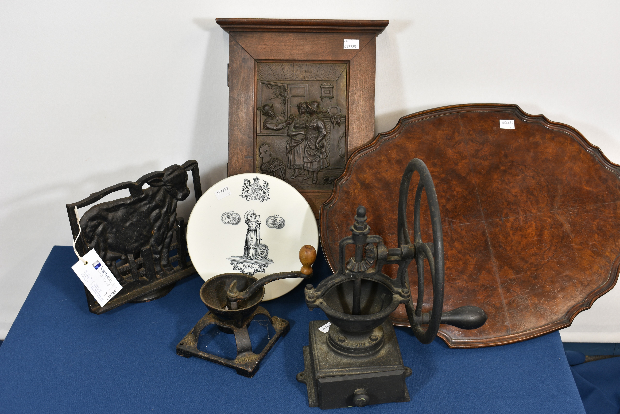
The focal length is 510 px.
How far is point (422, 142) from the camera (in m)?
0.995
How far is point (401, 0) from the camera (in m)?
1.003
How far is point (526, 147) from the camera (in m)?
0.997
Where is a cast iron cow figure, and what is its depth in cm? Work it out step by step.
Location: (138, 221)
Endpoints: (97, 251), (186, 185)
Size in pixels = sqrt((186 - 97)^2 + (251 - 185)^2) = 111 px
Physical size: about 20.7 cm
Distance from the camera = focal length * physical size / size in pixels = 510 * 20.7 / 111 = 95.1 cm
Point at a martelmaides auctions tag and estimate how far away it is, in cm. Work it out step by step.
Location: (97, 277)
Endpoints: (82, 257), (111, 298)
Size in pixels = sqrt((111 - 82)^2 + (298 - 257)^2) = 50 px
Physical size: about 9.0 cm
Distance from the camera = focal length * physical size / size in pixels = 510 * 9.0 / 50 = 91.8 cm
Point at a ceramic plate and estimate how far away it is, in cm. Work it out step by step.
Location: (250, 229)
Endpoints: (187, 228), (317, 232)
Size in pixels = sqrt((317 - 187)^2 + (232 - 228)^2) = 130 px
Physical size: about 25.3 cm
Distance from the camera = focal length * physical size / size in pixels = 510 * 25.3 / 130 = 99.3 cm
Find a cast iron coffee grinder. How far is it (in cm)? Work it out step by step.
Location: (369, 307)
Endpoints: (332, 408), (429, 173)
Size in pixels = sqrt((429 - 332)^2 + (408 - 173)^2) = 254 px
Physical size: about 39.2 cm
Distance from the camera = focal length * physical size / size in pixels = 510 * 39.2 / 254 = 78.7 cm
